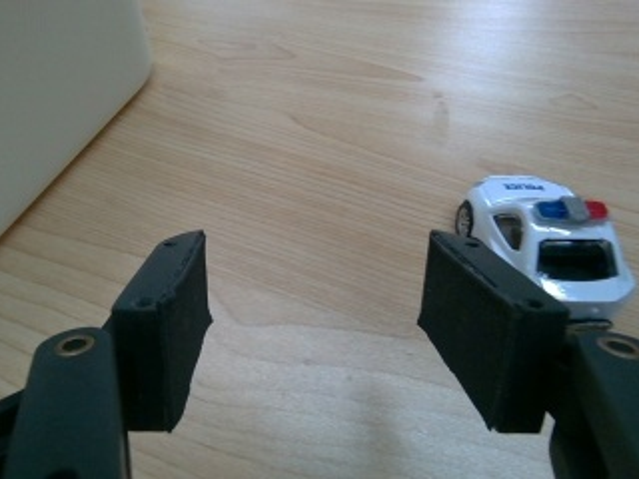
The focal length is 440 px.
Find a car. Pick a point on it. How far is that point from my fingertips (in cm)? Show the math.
Where the fingertips would meet: at (313, 264), depth ≈ 11.2 cm
Car: at (546, 228), depth ≈ 13.2 cm
Ahead = object depth − fingertip depth = 13.2 − 11.2 = 2.0 cm
Right of the fingertips ≈ 7.3 cm
Down from the fingertips ≈ -1.0 cm
Distance = √(ahead² + right² + down²) = √(2.0² + 7.3² + (-1.0)²) = 7.6 cm
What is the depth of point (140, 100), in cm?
23.1
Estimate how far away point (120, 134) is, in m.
0.217
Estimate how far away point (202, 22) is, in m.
0.272
